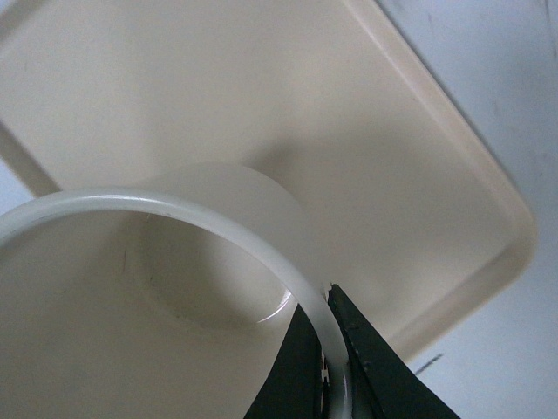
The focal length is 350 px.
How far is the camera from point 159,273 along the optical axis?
173mm

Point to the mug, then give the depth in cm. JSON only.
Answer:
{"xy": [174, 209], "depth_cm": 6.7}

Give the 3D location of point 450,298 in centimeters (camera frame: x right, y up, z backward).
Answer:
(10.5, -5.2, -21.2)

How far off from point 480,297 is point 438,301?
0.082ft

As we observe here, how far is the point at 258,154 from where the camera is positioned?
204 millimetres

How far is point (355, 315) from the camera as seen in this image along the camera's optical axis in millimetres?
82

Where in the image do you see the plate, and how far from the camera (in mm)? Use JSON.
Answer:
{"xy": [418, 175], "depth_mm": 204}

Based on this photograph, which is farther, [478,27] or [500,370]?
[500,370]

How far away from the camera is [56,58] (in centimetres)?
19.8

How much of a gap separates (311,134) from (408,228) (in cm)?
8.0

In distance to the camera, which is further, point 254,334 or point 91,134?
point 91,134

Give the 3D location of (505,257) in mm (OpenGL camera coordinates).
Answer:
(136, -26, -208)

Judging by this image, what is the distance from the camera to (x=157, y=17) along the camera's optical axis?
19.7cm

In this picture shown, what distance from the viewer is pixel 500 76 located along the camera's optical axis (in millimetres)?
198

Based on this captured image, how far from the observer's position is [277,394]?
62 millimetres

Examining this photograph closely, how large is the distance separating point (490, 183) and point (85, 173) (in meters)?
0.24

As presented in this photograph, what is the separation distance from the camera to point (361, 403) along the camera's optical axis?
0.07 metres

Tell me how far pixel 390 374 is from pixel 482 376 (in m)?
0.20

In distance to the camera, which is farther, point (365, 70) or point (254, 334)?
point (365, 70)
